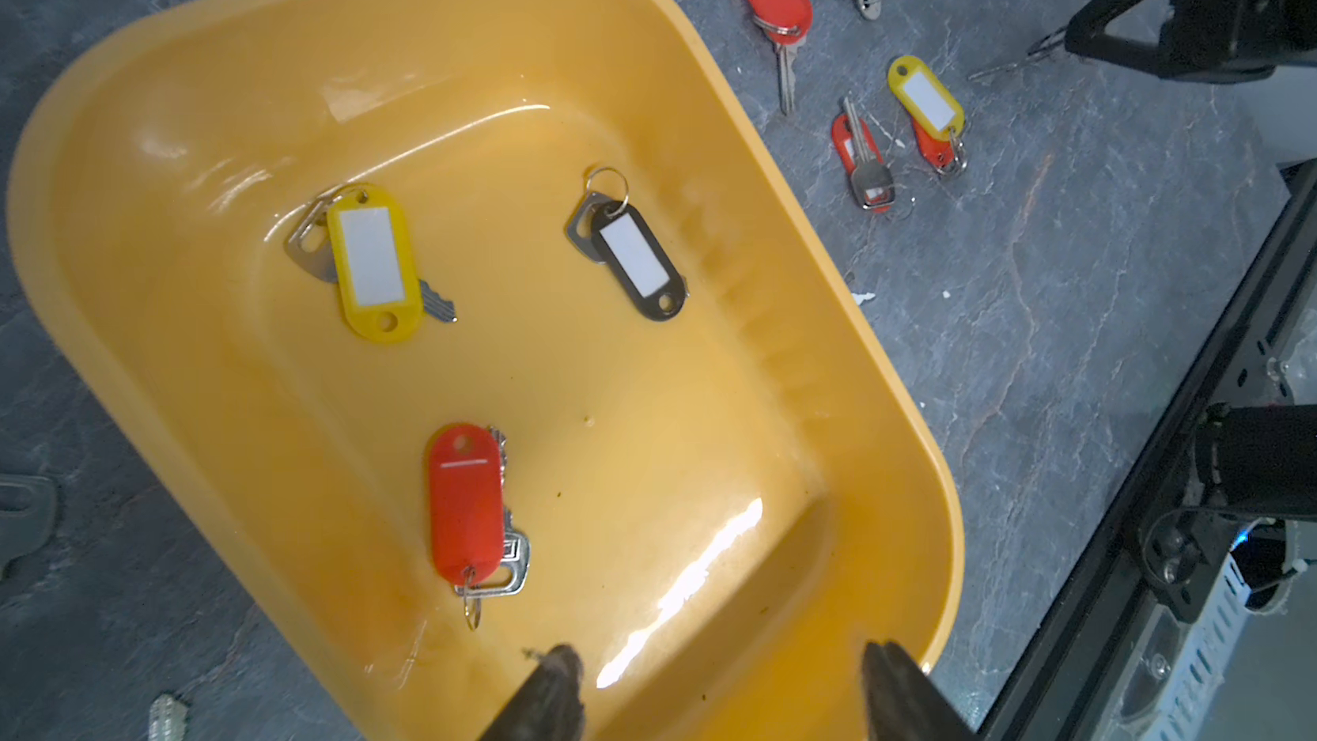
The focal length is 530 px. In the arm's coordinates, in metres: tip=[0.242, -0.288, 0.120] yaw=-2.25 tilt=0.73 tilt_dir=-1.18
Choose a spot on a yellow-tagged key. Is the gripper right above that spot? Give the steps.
Yellow-tagged key: at (376, 284)
Spot straight below the gripper: (603, 556)
Error right in the picture ≈ -0.078 m
Error up in the picture ≈ 0.086 m
Picture right, in the arm's axes = (cos(yaw), sin(yaw)) = (cos(-2.25), sin(-2.25)) = (-0.628, -0.778)
Picture up, in the arm's axes = (-sin(yaw), cos(yaw)) = (0.778, -0.628)
Move = error right × picture right + error up × picture up = -0.078 × (-0.628, -0.778) + 0.086 × (0.778, -0.628) = (0.116, 0.007) m
Target = tip + move = (0.242, -0.288) + (0.116, 0.007) = (0.358, -0.281) m
Distance to move = √(0.116² + 0.007²) = 0.116 m
Lined up (within 0.02 m)? 0.116 ≥ 0.02, so no
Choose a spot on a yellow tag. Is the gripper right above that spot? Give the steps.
Yellow tag: at (914, 82)
Spot straight below the gripper: (603, 556)
Error right in the picture ≈ 0.152 m
Error up in the picture ≈ 0.214 m
Picture right, in the arm's axes = (cos(yaw), sin(yaw)) = (cos(-2.25), sin(-2.25)) = (-0.628, -0.778)
Picture up, in the arm's axes = (-sin(yaw), cos(yaw)) = (0.778, -0.628)
Move = error right × picture right + error up × picture up = 0.152 × (-0.628, -0.778) + 0.214 × (0.778, -0.628) = (0.071, -0.253) m
Target = tip + move = (0.242, -0.288) + (0.071, -0.253) = (0.313, -0.541) m
Distance to move = √(0.071² + (-0.253)²) = 0.263 m
Lined up (within 0.02 m)? 0.263 ≥ 0.02, so no
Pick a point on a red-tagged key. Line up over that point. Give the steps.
Red-tagged key: at (467, 468)
Spot straight below the gripper: (603, 556)
Error right in the picture ≈ -0.048 m
Error up in the picture ≈ 0.031 m
Picture right, in the arm's axes = (cos(yaw), sin(yaw)) = (cos(-2.25), sin(-2.25)) = (-0.628, -0.778)
Picture up, in the arm's axes = (-sin(yaw), cos(yaw)) = (0.778, -0.628)
Move = error right × picture right + error up × picture up = -0.048 × (-0.628, -0.778) + 0.031 × (0.778, -0.628) = (0.054, 0.018) m
Target = tip + move = (0.242, -0.288) + (0.054, 0.018) = (0.296, -0.270) m
Distance to move = √(0.054² + 0.018²) = 0.057 m
Lined up to begin with (within 0.02 m)? 0.057 ≥ 0.02, so no
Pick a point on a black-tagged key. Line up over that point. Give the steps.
Black-tagged key: at (625, 240)
Spot straight below the gripper: (603, 556)
Error right in the picture ≈ 0.003 m
Error up in the picture ≈ 0.112 m
Picture right, in the arm's axes = (cos(yaw), sin(yaw)) = (cos(-2.25), sin(-2.25)) = (-0.628, -0.778)
Picture up, in the arm's axes = (-sin(yaw), cos(yaw)) = (0.778, -0.628)
Move = error right × picture right + error up × picture up = 0.003 × (-0.628, -0.778) + 0.112 × (0.778, -0.628) = (0.085, -0.073) m
Target = tip + move = (0.242, -0.288) + (0.085, -0.073) = (0.327, -0.361) m
Distance to move = √(0.085² + (-0.073)²) = 0.112 m
Lined up to begin with (within 0.02 m)? 0.112 ≥ 0.02, so no
